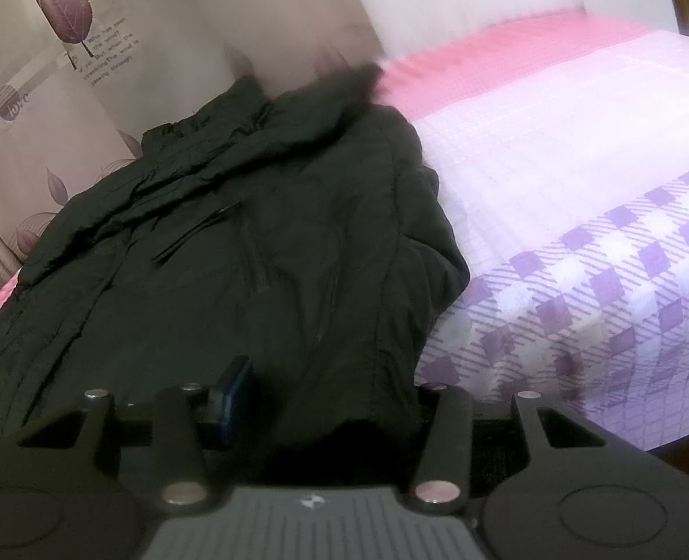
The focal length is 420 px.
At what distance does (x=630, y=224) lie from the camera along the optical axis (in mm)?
157

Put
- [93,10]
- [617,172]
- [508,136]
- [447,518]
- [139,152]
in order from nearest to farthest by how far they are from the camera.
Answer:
[447,518] → [617,172] → [508,136] → [93,10] → [139,152]

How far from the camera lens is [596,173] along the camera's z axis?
7.71 inches

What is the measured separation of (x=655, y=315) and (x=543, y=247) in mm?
60

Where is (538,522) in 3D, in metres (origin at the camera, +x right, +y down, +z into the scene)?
(0.027, 0.033, 0.048)

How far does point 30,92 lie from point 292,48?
55.8cm

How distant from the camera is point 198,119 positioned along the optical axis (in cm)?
65.7

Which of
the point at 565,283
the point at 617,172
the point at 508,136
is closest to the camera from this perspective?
the point at 565,283

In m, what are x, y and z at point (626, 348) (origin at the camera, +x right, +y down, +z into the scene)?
(0.119, 0.030, 0.151)

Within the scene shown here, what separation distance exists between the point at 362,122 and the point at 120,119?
0.548 meters

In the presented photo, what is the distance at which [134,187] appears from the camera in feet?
1.449

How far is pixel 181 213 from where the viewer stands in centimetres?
39.4

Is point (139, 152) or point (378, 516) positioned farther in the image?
point (139, 152)

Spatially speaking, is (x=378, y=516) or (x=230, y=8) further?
(x=230, y=8)

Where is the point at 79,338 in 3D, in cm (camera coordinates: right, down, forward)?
(-19.1, 4.4, 26.8)

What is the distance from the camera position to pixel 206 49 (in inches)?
24.79

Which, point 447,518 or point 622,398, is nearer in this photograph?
point 447,518

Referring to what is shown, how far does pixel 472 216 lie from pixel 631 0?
766mm

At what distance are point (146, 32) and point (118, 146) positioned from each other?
0.250 metres

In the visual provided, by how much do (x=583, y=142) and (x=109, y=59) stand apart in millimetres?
725

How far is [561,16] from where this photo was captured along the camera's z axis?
50.5cm

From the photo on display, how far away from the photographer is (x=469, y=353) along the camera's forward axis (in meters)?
0.165

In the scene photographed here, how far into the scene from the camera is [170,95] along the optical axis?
0.667 meters
